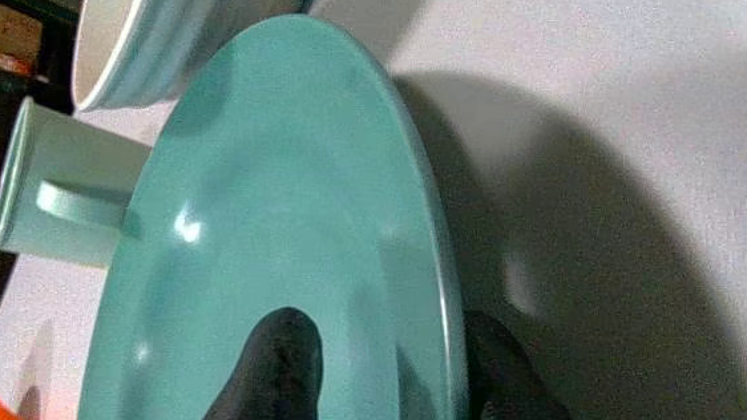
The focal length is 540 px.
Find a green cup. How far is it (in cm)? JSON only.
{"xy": [72, 173], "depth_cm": 26.5}
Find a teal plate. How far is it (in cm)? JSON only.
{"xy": [285, 193], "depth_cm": 16.8}
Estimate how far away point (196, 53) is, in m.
0.206
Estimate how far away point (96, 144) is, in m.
0.274
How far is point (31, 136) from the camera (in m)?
0.253
